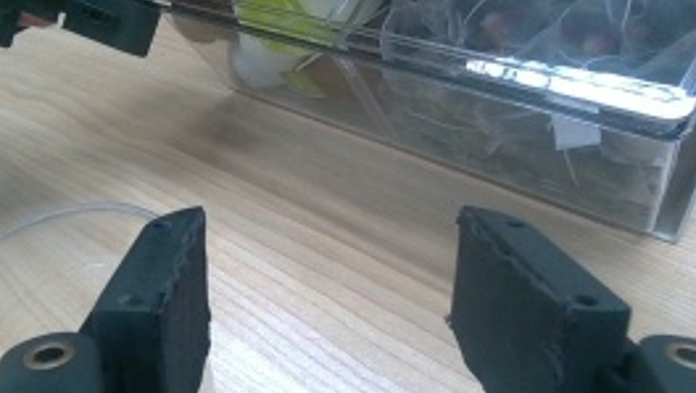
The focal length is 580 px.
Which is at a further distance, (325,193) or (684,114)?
(325,193)

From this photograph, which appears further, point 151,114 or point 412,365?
point 151,114

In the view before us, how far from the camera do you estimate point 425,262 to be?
9.81 inches

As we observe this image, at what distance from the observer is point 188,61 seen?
1.368 feet

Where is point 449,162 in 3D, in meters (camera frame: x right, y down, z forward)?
(0.049, -0.017, 0.290)

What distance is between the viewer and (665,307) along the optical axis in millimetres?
224

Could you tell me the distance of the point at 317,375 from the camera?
21.1cm

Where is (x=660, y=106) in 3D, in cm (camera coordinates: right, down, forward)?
(9.3, -2.7, 18.4)

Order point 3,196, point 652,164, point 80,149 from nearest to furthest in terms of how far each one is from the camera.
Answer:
point 652,164 → point 3,196 → point 80,149

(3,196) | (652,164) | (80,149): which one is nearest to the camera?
(652,164)

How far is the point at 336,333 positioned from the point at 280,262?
0.047 meters

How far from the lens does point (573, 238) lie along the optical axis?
0.832 ft

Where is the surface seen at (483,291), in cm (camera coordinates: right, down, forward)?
(2.2, 1.6, 9.7)

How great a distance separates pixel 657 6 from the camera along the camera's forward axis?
0.208 m

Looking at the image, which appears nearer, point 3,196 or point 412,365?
point 412,365

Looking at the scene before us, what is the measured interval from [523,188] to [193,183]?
6.56 inches

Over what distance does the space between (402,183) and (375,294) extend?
7.2 cm

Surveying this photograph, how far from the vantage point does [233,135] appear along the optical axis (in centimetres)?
33.6

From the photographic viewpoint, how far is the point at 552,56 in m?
0.211

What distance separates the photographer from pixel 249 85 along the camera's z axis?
35.5cm

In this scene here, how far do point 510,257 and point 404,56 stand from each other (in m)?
0.159

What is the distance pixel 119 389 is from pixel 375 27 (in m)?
0.212

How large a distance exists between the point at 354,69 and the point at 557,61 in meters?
0.087
